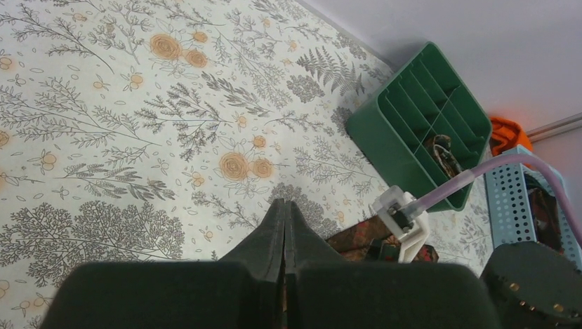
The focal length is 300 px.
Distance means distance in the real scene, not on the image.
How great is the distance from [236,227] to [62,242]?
0.17 metres

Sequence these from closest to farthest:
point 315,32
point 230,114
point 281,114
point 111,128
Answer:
point 111,128
point 230,114
point 281,114
point 315,32

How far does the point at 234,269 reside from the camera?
3.4 centimetres

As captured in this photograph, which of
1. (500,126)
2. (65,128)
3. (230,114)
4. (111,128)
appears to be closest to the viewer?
(65,128)

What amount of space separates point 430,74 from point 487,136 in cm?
17.5

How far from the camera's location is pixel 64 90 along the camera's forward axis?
317 millimetres

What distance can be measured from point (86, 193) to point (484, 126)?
2.361ft

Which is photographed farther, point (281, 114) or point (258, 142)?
point (281, 114)

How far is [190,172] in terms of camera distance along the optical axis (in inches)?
14.13

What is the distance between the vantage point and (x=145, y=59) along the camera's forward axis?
0.38m

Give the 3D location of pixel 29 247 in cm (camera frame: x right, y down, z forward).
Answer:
(-23.1, 7.4, 26.2)

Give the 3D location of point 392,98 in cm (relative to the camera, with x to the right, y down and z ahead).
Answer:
(17.9, -11.7, 53.4)

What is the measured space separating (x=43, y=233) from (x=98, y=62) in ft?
0.64

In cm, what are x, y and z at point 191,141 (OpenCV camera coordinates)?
(-12.3, -2.8, 37.2)

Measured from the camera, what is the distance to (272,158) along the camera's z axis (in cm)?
42.6

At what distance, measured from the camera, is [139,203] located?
12.57 inches

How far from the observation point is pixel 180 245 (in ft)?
1.07

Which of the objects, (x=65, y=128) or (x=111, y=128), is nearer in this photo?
(x=65, y=128)

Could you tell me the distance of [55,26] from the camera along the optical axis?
334 millimetres

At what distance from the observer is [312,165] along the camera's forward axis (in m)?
0.46

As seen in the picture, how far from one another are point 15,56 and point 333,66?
1.467 ft

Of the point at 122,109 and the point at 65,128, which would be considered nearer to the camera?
the point at 65,128

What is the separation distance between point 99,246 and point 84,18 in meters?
0.27
